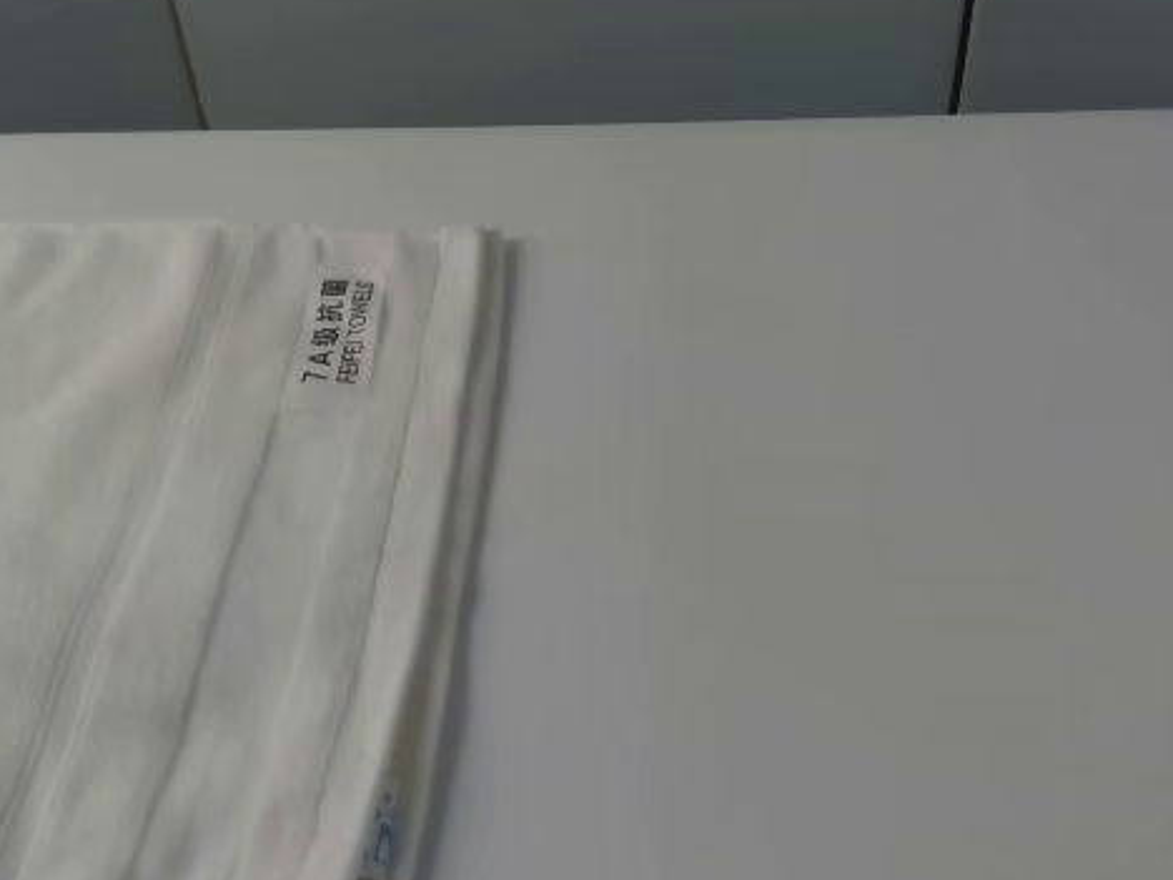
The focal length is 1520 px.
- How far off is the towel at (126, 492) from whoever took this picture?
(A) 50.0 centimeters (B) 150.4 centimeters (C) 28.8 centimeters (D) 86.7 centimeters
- (A)
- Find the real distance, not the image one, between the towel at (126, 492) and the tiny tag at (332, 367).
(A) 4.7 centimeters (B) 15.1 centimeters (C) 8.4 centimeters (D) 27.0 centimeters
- (C)
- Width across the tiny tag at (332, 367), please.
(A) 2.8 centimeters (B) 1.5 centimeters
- (A)
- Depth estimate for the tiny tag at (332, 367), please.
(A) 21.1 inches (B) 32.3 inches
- (A)
